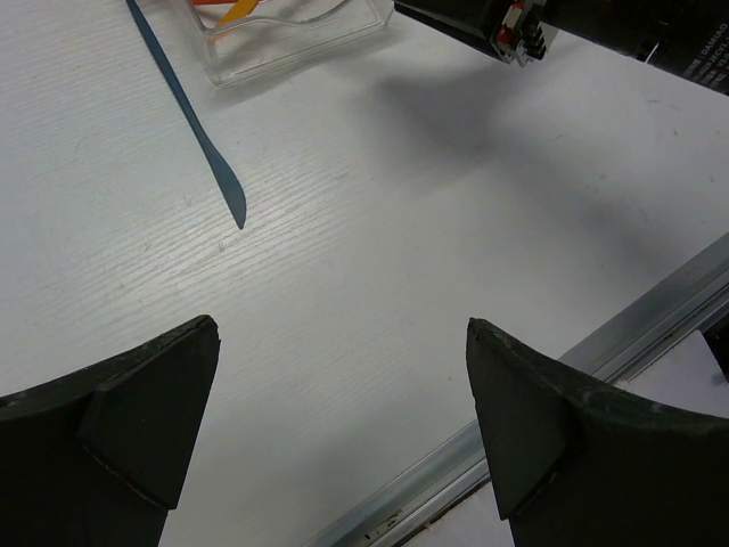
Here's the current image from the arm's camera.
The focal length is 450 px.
Q1. Give me the depth of the spot at pixel (262, 497).
A: 18.1 inches
B: 11.5 inches
C: 44.5 inches
D: 28.4 inches
A1. B

Q2. Give me the depth of the spot at pixel (73, 329).
A: 11.1 inches
B: 5.2 inches
A2. A

Q3. Give me the depth of the spot at pixel (300, 194).
A: 8.8 inches
B: 18.9 inches
C: 27.5 inches
D: 12.9 inches
A3. D

Q4. Give me the depth of the spot at pixel (674, 312).
A: 9.5 inches
B: 15.2 inches
A4. B

Q5. Give me the depth of the spot at pixel (365, 144).
A: 24.8 inches
B: 82.7 inches
C: 45.3 inches
D: 13.6 inches
A5. D

Q6. Give me the depth of the spot at pixel (483, 121).
A: 7.4 inches
B: 14.6 inches
A6. B

